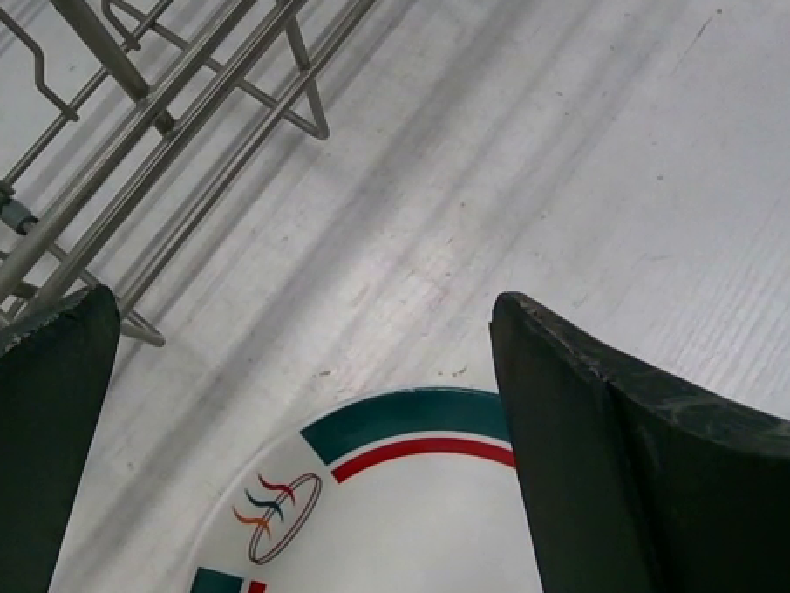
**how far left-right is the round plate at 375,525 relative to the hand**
2.5 cm right.

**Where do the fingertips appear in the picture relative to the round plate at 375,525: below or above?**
Above.

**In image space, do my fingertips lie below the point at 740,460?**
No.

